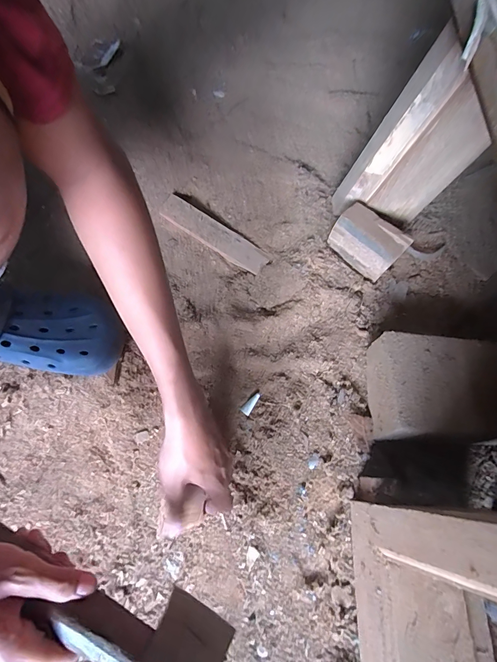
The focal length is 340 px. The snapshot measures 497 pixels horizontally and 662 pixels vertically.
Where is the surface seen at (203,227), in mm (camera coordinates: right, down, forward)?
(-74, -170, 556)

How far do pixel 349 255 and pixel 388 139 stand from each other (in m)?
0.16

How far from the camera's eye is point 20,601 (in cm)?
23.7

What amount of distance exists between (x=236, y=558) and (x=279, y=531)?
0.06 metres

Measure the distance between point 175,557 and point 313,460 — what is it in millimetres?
199

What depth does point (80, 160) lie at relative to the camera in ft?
0.84

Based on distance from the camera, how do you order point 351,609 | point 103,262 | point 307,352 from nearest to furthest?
point 103,262, point 351,609, point 307,352

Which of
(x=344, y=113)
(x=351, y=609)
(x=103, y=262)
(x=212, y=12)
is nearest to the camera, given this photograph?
(x=103, y=262)

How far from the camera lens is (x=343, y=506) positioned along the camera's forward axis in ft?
1.29

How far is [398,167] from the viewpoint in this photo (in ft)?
1.54

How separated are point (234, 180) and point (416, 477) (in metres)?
0.53

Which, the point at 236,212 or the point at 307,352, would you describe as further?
the point at 236,212

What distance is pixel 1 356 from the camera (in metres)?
0.41

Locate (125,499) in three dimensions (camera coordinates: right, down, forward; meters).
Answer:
(-0.151, 0.207, 0.417)

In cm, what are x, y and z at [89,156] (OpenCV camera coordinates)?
(-12.0, -13.2, 25.7)

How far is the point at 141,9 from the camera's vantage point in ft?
2.60

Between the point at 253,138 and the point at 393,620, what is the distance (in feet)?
2.35

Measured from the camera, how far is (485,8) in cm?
24.7

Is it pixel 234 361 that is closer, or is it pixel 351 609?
pixel 351 609

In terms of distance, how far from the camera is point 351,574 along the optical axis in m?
0.37

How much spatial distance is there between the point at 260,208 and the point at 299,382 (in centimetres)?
30.5

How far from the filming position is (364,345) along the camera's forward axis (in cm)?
47.6

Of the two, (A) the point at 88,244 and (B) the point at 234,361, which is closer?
(A) the point at 88,244
